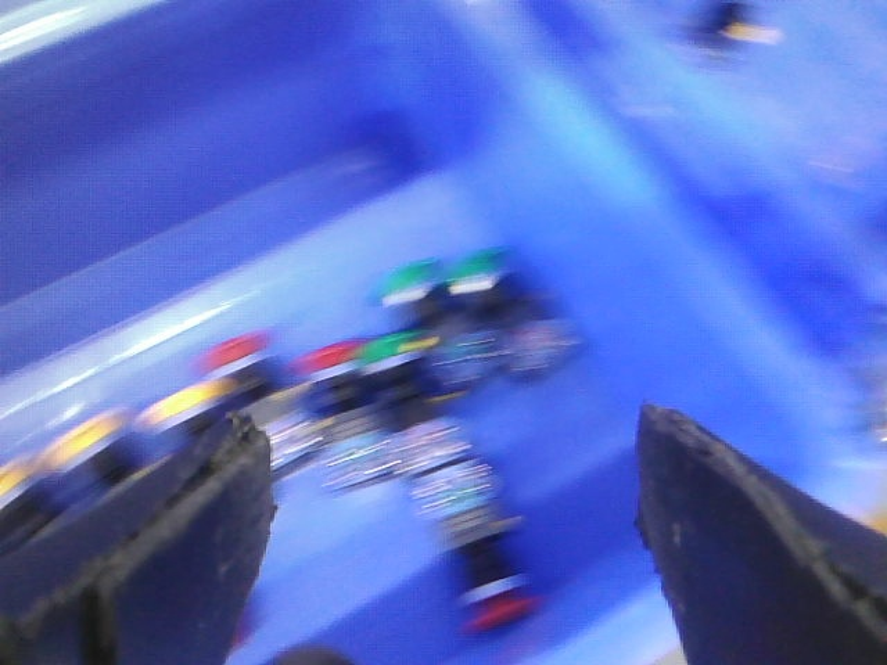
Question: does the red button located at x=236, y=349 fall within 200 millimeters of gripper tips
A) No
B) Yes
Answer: A) No

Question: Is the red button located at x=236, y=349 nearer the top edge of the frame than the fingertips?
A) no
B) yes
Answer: B) yes

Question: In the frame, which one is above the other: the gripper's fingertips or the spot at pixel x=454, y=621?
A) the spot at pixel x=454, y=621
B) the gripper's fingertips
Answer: B) the gripper's fingertips

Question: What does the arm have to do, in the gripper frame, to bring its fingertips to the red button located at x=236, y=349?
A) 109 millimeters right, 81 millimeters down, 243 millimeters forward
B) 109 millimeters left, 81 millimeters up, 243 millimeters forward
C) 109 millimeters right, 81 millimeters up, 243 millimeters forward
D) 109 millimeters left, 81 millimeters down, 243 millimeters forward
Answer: D) 109 millimeters left, 81 millimeters down, 243 millimeters forward

